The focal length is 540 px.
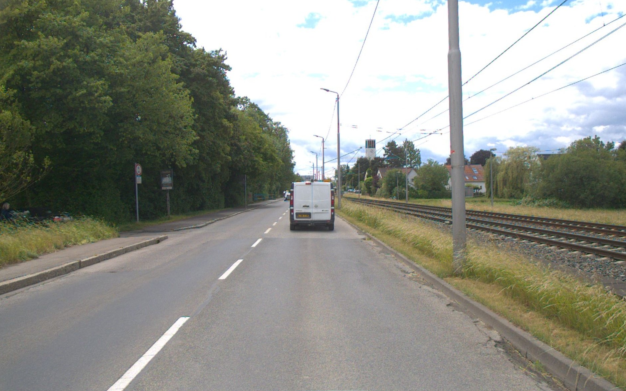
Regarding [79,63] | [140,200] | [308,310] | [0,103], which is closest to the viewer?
[308,310]

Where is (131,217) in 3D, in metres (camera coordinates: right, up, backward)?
(-10.83, -1.27, -32.25)

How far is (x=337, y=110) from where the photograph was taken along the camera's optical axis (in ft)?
136

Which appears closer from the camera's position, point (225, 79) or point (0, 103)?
point (0, 103)

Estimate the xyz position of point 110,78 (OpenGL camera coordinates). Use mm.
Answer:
(-9456, 5197, -25181)

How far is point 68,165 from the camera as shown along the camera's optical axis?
27.6m

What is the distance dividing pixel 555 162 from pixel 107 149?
56.5 meters

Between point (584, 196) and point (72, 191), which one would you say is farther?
point (584, 196)

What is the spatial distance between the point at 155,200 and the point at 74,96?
14.6 m

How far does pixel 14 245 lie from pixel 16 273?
7.08 feet

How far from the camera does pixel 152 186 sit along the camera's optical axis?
35.6 metres

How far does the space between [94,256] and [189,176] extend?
2637 centimetres

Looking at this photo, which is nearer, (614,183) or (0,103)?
(0,103)

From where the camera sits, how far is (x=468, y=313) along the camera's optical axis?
7.10 metres

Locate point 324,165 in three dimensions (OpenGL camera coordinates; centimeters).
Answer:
(158, 388, -7409)

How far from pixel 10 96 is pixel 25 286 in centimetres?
1363

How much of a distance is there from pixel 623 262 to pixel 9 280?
12449 mm

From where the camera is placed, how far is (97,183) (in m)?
28.0

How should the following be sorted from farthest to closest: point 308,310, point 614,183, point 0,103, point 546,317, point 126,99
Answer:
point 614,183
point 126,99
point 0,103
point 308,310
point 546,317

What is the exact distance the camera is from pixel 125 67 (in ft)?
83.5

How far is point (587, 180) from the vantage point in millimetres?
68211

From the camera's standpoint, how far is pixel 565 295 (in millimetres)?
5770

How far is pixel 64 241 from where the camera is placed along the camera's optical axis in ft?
53.2
